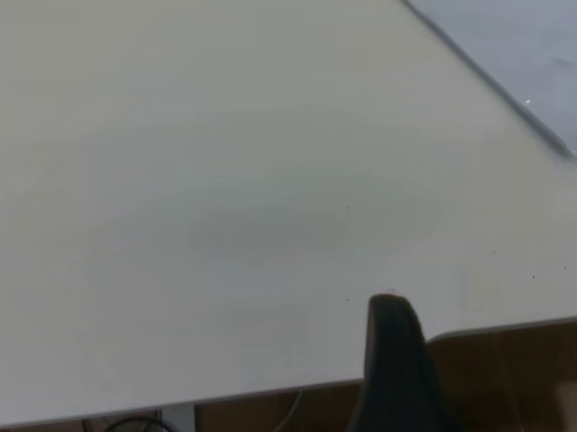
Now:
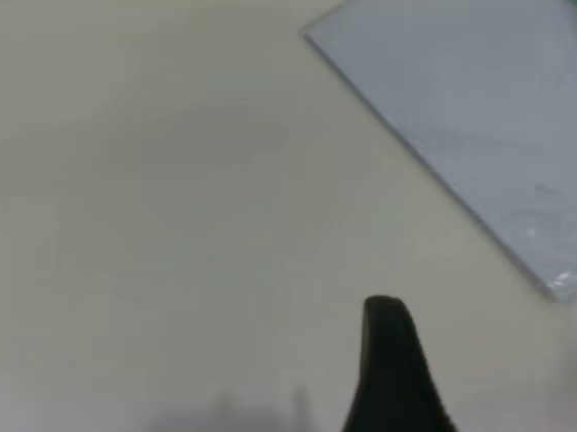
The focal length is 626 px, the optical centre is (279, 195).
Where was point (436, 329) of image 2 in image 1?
[453, 176]
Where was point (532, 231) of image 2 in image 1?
[549, 98]
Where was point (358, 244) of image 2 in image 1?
[382, 105]
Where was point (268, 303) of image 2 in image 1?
[297, 151]
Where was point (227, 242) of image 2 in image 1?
[262, 101]
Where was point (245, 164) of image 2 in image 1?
[282, 40]
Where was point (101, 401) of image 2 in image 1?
[143, 222]
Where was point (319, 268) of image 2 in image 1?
[345, 124]
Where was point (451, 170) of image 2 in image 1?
[473, 47]
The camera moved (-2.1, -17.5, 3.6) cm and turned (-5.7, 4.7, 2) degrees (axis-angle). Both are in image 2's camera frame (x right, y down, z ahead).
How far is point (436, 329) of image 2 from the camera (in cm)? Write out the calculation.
In image 1: (453, 176)
Lens distortion: small
With the camera's turn undone = (453, 176) rotated by (5.7, -4.7, -2) degrees = (398, 109)
Shift in y = 109 − 329 = -220 px
Pixels from centre = 109 − 195 = -86 px
Depth = (focal length × move down − pixels from centre × move ahead) / shift = (626 × (-17.5) − (-86) × 3.6) / (-220) = (-10955 − (-309.6)) / (-220) = -10645.4 / (-220) = 48.4 cm
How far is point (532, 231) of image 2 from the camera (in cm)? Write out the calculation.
In image 1: (549, 98)
Lens distortion: small
With the camera's turn undone = (549, 98) rotated by (5.7, -4.7, -2) degrees = (490, 29)
Shift in y = 29 − 231 = -202 px
Pixels from centre = 29 − 195 = -166 px
Depth = (focal length × move down − pixels from centre × move ahead) / shift = (626 × (-17.5) − (-166) × 3.6) / (-202) = (-10955 − (-597.6)) / (-202) = -10357.4 / (-202) = 51.3 cm
